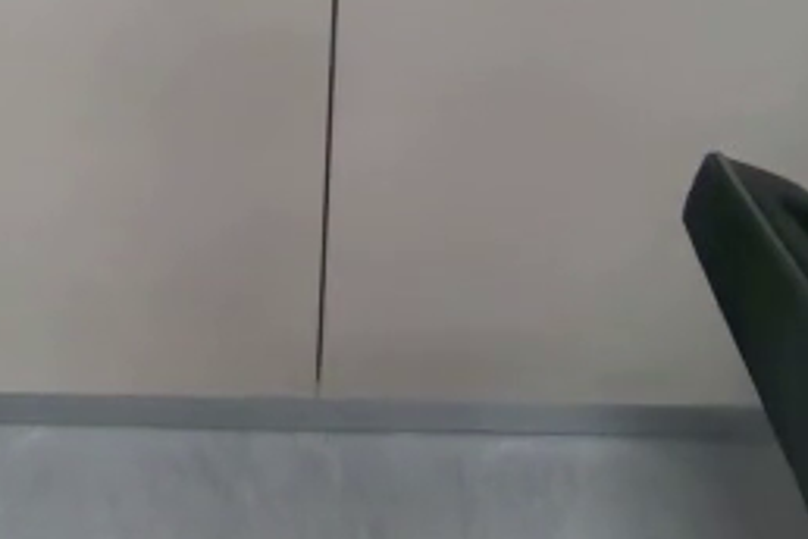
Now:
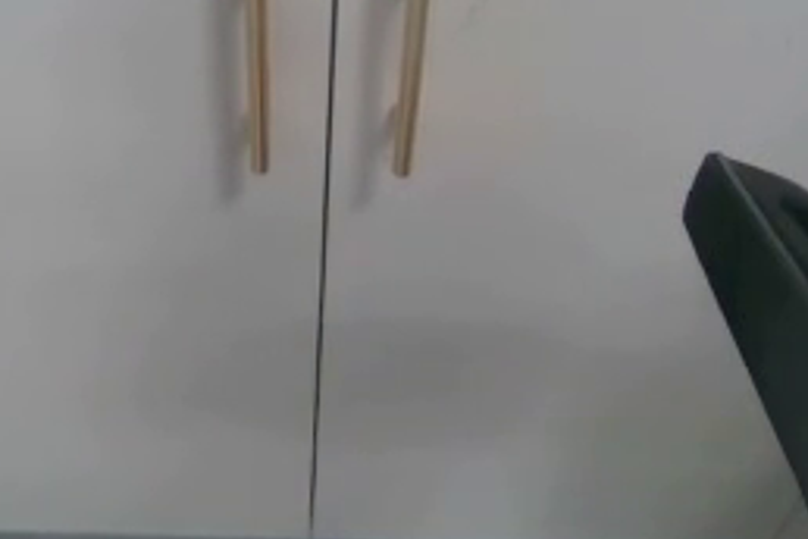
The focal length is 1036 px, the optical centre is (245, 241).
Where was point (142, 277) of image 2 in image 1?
[110, 10]
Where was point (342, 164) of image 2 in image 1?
out of view
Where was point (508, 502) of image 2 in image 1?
[553, 347]
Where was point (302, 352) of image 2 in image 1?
[309, 126]
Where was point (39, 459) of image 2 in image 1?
out of view
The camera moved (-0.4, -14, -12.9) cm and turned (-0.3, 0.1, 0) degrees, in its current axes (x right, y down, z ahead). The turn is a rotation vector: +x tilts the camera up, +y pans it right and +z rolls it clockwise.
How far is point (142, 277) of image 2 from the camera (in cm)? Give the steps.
In image 1: (110, 10)
Lens distortion: small
Corrected for the turn = (110, 10) rotated by (0.3, -0.1, 0) degrees = (108, 4)
Shift in y = 4 - 277 = -273 px
Pixels from centre = 4 - 241 = -237 px
Depth = (focal length * move down - pixels from centre * move ahead) / shift = (1036 * (-14) - (-237) * (-12.9)) / (-273) = (-14504 - 3057.3) / (-273) = -17561.3 / (-273) = 64.3 cm
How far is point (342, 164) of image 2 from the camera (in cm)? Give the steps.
In image 1: out of view, so can't triangulate
Estimated depth ≈ 57.3 cm
